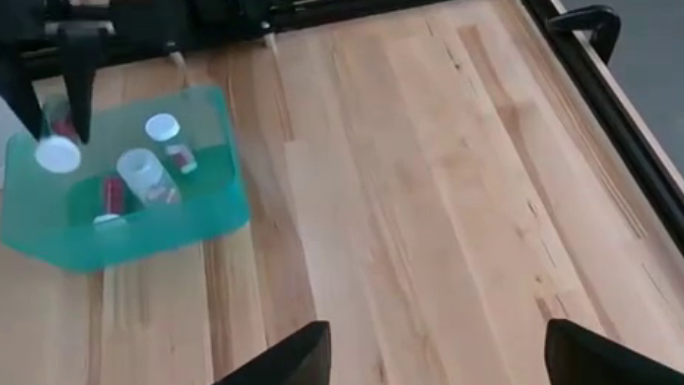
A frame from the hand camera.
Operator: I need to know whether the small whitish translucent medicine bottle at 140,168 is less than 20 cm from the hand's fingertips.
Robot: no
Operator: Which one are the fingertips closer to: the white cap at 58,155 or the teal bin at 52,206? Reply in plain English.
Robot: It's the white cap that's closer.
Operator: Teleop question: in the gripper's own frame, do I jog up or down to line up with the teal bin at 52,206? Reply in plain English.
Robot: Shift down.
